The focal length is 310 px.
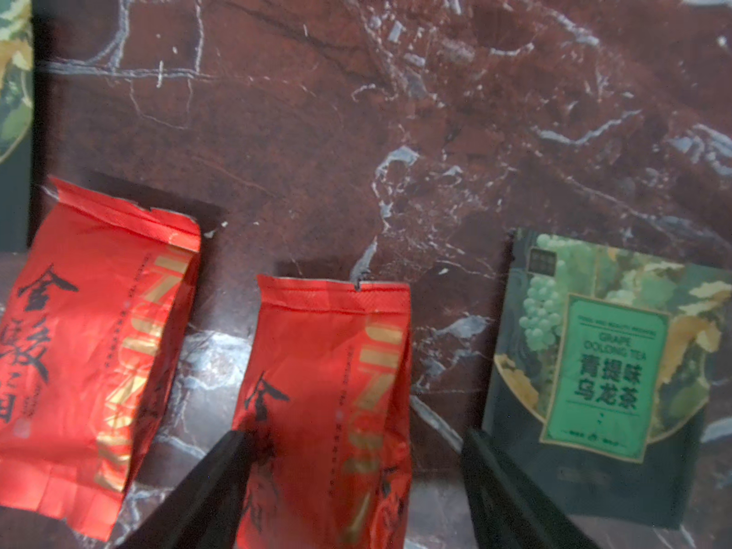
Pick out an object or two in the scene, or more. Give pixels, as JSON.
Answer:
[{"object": "red tea bag", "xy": [325, 380]}]

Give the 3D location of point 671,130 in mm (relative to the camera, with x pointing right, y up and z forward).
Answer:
(111, 49, 116)

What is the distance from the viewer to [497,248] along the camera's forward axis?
116 mm

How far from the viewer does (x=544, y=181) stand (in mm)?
116

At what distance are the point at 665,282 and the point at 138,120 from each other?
0.203 m

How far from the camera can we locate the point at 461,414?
11.7cm

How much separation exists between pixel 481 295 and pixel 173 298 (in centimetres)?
10.8

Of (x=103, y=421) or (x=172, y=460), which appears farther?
(x=172, y=460)

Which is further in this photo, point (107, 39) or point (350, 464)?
point (107, 39)

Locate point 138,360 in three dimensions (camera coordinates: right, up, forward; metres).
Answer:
(-0.073, -0.026, 0.096)

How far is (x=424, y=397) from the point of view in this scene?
11.7 cm

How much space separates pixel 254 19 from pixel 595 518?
21.5cm

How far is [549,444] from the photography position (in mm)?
113

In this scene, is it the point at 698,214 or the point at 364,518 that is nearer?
the point at 364,518

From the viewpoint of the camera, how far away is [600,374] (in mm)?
112

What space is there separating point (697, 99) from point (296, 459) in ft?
0.589

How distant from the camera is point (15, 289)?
95 mm

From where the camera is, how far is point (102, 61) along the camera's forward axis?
4.43 inches
